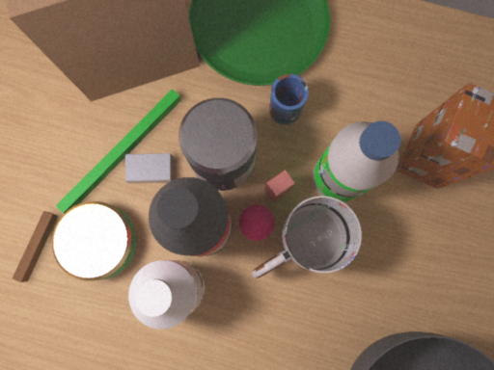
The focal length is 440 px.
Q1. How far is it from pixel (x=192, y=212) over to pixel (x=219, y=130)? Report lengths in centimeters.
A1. 12

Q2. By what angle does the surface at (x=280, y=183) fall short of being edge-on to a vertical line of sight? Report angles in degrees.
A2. 90

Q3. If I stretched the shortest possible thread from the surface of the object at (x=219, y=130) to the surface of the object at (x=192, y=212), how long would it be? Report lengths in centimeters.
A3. 1

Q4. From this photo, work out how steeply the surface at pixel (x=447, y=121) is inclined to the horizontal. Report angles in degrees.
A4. 90

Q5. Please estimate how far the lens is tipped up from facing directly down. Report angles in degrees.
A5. 10

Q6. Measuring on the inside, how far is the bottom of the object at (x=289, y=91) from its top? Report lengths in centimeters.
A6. 5

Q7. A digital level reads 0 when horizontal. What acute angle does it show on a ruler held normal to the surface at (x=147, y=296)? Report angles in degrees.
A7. 90

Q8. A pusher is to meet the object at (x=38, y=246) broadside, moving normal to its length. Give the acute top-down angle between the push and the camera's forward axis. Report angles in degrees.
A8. 69

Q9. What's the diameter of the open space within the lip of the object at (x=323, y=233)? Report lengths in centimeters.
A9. 7

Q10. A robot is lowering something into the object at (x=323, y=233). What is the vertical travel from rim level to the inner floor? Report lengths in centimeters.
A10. 8

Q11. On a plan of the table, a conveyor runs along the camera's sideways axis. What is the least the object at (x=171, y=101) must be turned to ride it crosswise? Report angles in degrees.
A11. 41

